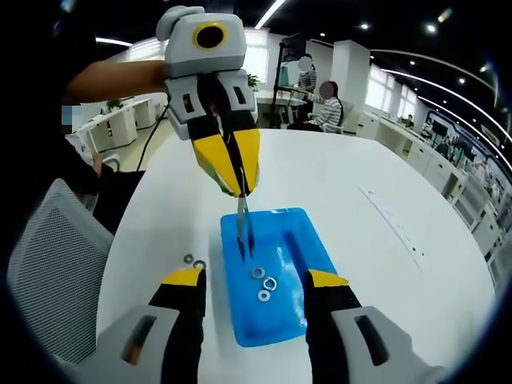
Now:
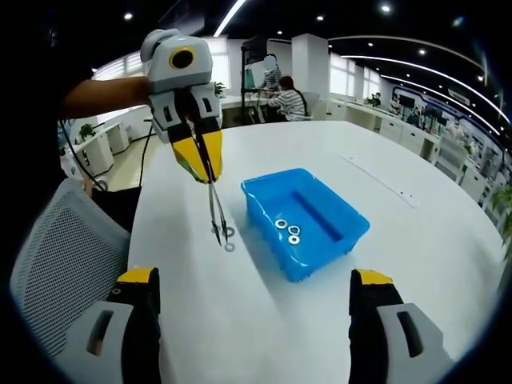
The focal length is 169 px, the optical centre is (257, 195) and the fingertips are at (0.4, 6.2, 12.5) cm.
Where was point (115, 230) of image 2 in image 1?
[98, 233]
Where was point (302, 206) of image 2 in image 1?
[290, 254]
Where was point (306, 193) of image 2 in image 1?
[299, 237]
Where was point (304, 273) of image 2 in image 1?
[261, 340]
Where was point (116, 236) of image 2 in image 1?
[98, 240]
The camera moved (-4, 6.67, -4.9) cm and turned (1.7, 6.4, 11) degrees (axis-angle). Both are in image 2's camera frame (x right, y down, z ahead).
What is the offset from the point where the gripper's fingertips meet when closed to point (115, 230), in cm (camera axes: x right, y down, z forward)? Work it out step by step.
Match in image 1: (98, 233)
Lens distortion: too large to triangulate
Depth by eye ≈ 21.0 cm
Right of the camera ≈ -24.3 cm
Down from the camera ≈ 5.9 cm
Offset = (right, down, depth) - fingertips = (-24.3, 5.9, 21.0) - (0.4, 6.2, 12.5) = (-24.7, -0.3, 8.5) cm
Between the fingers? no
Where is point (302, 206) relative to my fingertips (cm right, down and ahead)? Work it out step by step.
Match in image 1: (290, 254)
Lens distortion: small
With the camera's turn undone = (290, 254) rotated by (-1.7, -6.4, -11) degrees = (282, 253)
Disparity in y = 253 - 206 = 47 px
Pixels from centre = 253 - 195 = 58 px
Depth = (focal length × move down - pixels from centre × move ahead) / disparity = (169 × 6.67 - 58 × (-4.9)) / 47 = (1127.23 - (-284.2)) / 47 = 1411.43 / 47 = 30.0 cm
Right of the camera ≈ 8.1 cm
Down from the camera ≈ 2.1 cm
Offset = (right, down, depth) - fingertips = (8.1, 2.1, 30.0) - (0.4, 6.2, 12.5) = (7.7, -4.1, 17.5) cm
Between the fingers? no
